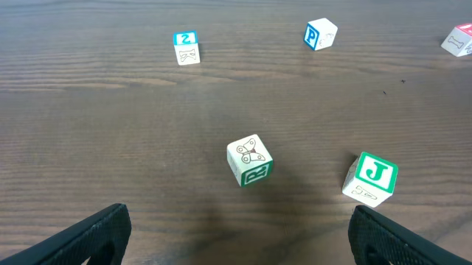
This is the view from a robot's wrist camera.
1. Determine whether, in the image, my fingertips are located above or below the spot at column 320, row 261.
In the image, the fingertips are above the spot at column 320, row 261.
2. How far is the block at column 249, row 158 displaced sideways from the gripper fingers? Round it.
From here, 1 cm to the right.
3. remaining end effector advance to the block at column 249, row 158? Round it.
10 cm forward.
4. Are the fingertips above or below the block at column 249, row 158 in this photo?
The fingertips appear below the block at column 249, row 158 in the photo.
